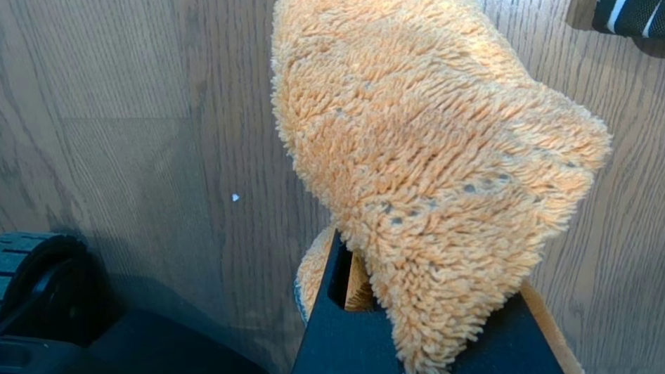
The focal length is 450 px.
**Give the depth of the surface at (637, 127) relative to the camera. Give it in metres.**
0.389 metres

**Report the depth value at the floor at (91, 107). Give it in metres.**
0.444 metres

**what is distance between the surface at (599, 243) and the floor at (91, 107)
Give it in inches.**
20.4 inches

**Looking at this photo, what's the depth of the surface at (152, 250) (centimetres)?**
50.8 centimetres

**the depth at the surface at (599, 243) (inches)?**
17.5 inches

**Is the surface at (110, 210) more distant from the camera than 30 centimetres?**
Yes

